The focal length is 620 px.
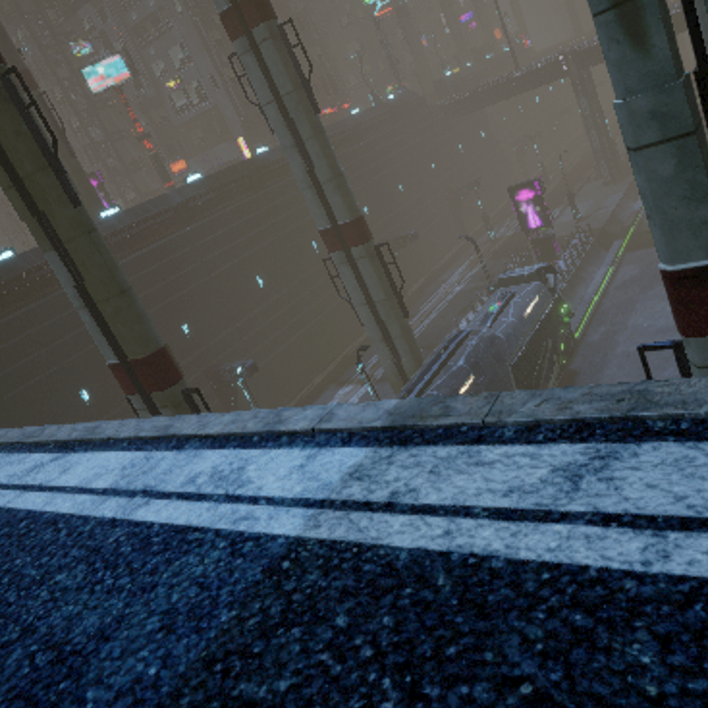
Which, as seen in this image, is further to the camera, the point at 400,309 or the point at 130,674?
the point at 400,309

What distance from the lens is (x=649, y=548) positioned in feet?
6.80

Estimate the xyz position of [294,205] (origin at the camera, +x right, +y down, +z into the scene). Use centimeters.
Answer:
(-380, -993, 4028)

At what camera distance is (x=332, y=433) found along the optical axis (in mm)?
3930

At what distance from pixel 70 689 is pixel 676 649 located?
242 cm

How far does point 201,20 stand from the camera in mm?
47919

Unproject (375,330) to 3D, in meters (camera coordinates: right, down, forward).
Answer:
(1.03, -1.15, 27.14)

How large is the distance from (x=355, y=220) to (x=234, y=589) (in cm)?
2255

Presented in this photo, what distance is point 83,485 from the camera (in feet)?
16.3

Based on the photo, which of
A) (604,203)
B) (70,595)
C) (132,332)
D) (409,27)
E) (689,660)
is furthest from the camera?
(409,27)

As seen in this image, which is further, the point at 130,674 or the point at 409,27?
the point at 409,27

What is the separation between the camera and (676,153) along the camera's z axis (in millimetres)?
7341

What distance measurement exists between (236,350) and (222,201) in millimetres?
8888

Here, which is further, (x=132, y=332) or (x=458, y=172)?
(x=458, y=172)

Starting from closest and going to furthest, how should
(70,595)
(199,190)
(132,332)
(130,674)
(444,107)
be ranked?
1. (130,674)
2. (70,595)
3. (132,332)
4. (199,190)
5. (444,107)

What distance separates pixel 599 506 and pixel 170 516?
2540 mm

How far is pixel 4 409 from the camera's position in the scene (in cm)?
2722

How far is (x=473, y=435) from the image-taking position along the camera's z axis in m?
3.21

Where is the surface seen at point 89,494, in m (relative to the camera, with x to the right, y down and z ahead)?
(-1.85, 0.97, 4.74)

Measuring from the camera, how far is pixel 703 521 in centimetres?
206

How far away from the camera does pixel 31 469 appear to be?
5.88 meters

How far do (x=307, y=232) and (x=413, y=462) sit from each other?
129ft

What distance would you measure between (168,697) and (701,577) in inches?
77.2
